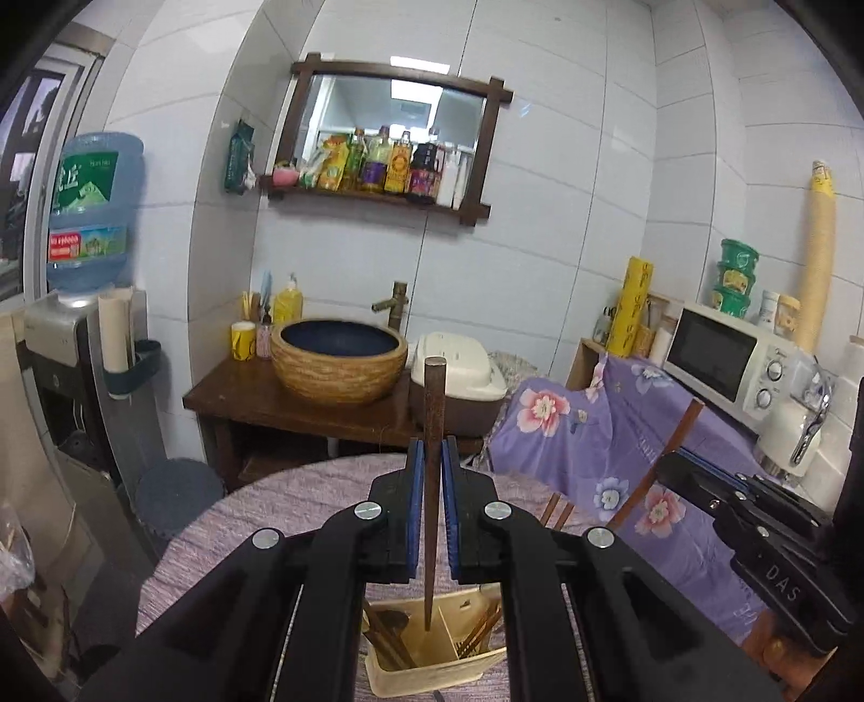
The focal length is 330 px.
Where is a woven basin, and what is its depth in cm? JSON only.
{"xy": [331, 362], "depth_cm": 72.4}
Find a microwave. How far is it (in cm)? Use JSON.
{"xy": [709, 344], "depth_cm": 70.9}
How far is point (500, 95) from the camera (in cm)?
84.9
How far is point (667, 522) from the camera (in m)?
0.59
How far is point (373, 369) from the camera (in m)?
0.77
